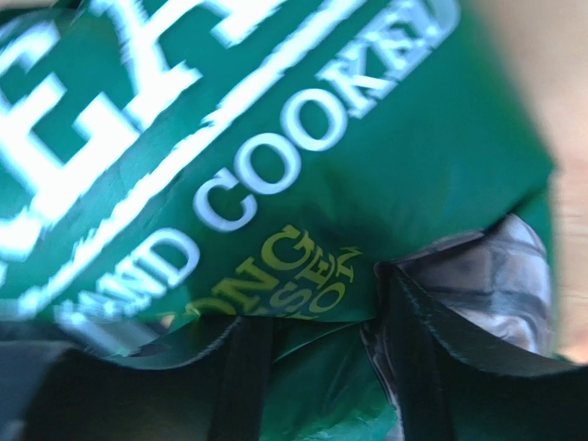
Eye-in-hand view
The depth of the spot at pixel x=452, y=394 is 7 centimeters.
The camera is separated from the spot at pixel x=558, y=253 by 16 centimeters.
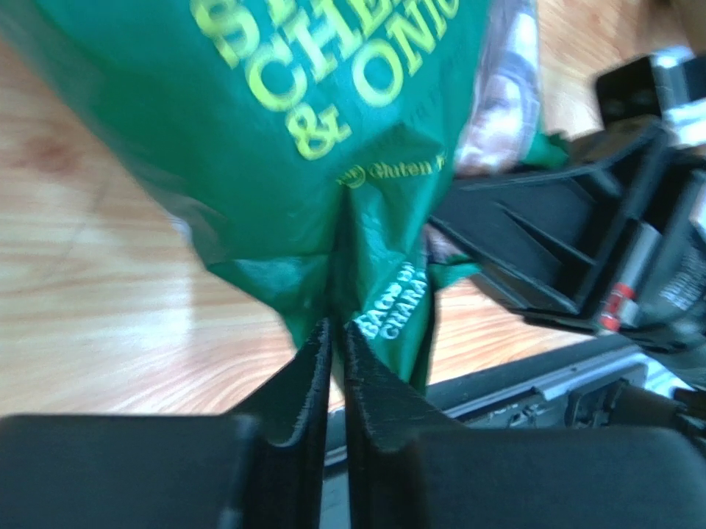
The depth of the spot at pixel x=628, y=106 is 26 centimeters.
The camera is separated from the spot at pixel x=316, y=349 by 11 centimeters.
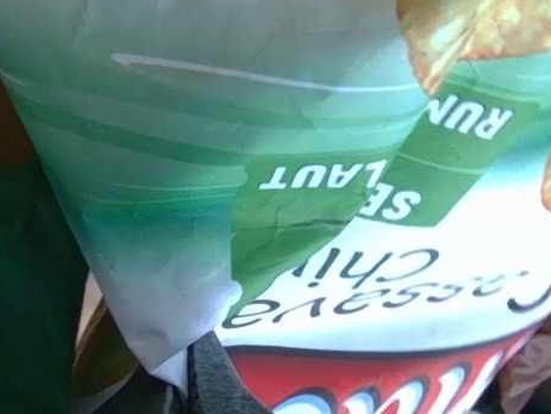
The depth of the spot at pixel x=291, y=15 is 10 centimeters.
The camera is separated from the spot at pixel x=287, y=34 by 10 centimeters.
